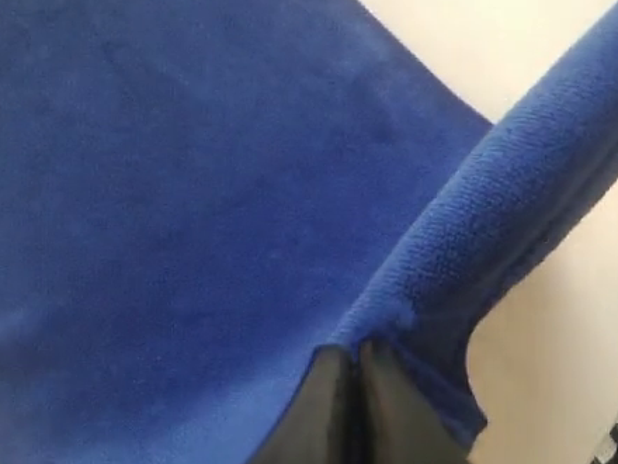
1. What's the distance to the spot at pixel (155, 437) from the camera position?
That's 293 millimeters.
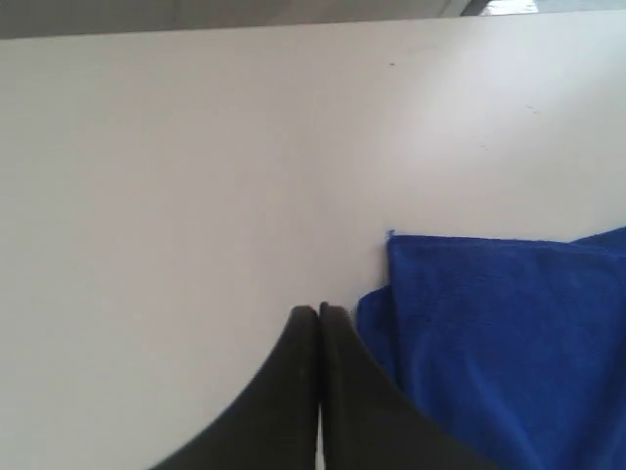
2. What's the distance to the spot at pixel (501, 294) from the camera position?
That's 319 millimeters.
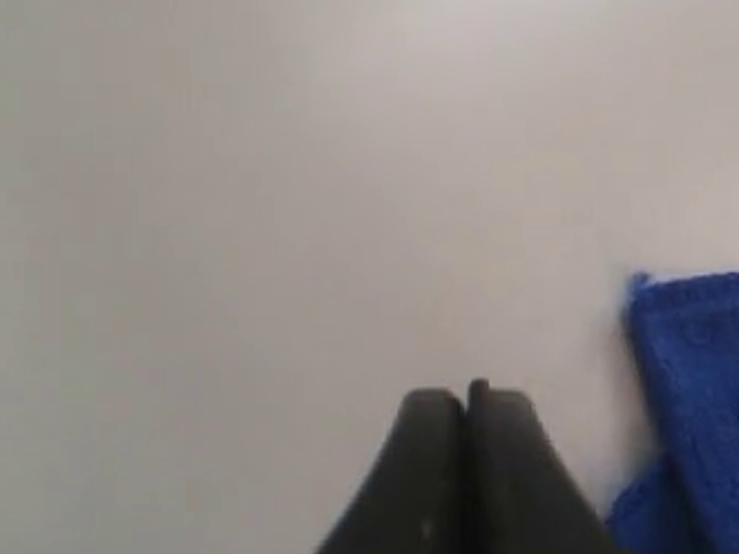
3. What's the distance to the spot at pixel (59, 427) from the camera position?
That's 195 millimeters.
